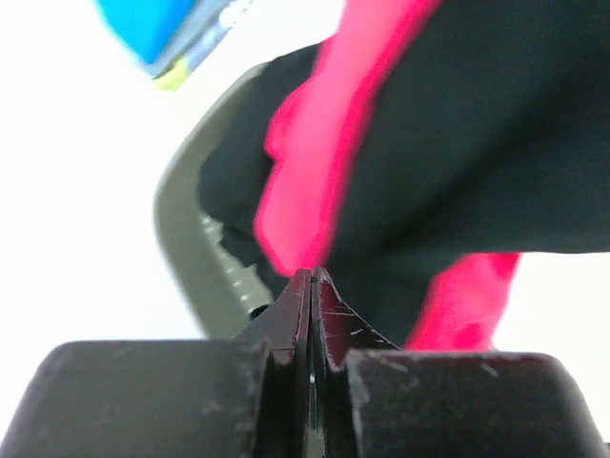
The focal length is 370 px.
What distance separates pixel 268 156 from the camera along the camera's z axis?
273 mm

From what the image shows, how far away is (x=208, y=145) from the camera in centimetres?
35.4

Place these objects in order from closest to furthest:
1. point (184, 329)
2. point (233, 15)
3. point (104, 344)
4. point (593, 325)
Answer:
point (104, 344), point (593, 325), point (233, 15), point (184, 329)

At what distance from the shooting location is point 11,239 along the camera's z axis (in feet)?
1.114

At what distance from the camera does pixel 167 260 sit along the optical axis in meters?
0.405

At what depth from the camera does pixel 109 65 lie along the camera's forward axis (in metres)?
0.481

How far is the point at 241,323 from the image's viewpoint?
42.0 cm

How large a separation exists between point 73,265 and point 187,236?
11.4cm

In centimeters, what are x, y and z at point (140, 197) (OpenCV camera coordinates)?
(-20.3, -3.9, 44.4)

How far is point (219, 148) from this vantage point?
31.2cm

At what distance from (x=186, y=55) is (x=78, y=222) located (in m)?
0.205

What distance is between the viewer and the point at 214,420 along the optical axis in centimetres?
3.0

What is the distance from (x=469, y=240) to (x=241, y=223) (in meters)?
0.206

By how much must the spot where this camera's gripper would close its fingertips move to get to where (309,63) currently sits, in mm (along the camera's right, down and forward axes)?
(-1, -125, 86)

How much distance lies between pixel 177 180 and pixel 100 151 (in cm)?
12.4

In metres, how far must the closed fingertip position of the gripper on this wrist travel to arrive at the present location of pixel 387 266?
0.062

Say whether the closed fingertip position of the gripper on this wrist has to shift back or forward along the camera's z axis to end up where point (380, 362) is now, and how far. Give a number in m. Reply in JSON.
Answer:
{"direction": "back", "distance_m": 0.116}

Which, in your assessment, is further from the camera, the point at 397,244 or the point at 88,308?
the point at 88,308

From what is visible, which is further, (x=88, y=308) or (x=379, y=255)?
(x=88, y=308)

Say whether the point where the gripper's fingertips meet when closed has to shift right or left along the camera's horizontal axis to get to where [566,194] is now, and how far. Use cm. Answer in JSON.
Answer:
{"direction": "right", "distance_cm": 10.6}

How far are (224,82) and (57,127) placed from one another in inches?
7.57

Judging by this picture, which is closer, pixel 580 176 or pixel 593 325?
pixel 580 176

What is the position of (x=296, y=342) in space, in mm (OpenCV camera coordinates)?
(-3, 23, 78)

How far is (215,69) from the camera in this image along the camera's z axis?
39.3 cm

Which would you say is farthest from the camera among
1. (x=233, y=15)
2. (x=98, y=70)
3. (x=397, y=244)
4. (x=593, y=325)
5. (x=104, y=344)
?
(x=98, y=70)

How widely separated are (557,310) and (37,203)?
1.516 feet

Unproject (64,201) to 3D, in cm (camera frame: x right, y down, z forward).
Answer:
(-25.4, -2.9, 38.1)
